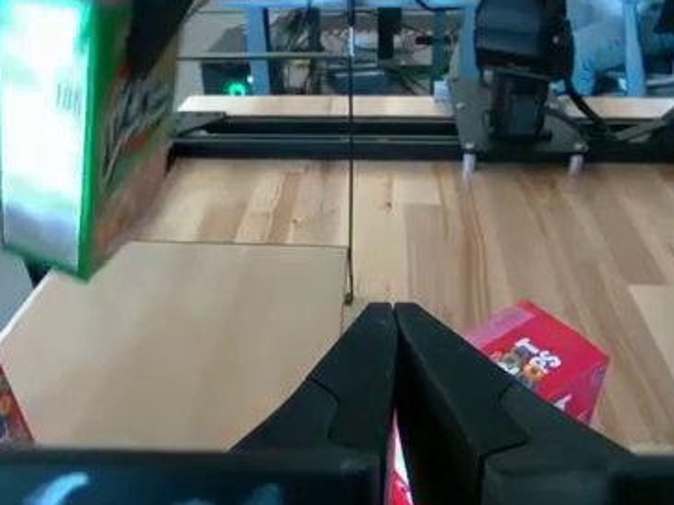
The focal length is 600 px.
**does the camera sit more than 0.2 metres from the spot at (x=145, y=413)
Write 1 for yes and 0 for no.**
1

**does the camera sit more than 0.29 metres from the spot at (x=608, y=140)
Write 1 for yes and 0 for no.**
1

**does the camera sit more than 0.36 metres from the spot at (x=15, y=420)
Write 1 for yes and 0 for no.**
0

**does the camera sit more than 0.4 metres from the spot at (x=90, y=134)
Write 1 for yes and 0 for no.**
0

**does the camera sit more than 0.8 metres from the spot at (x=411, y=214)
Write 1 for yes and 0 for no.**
0

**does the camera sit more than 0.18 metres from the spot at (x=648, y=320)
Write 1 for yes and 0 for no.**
1

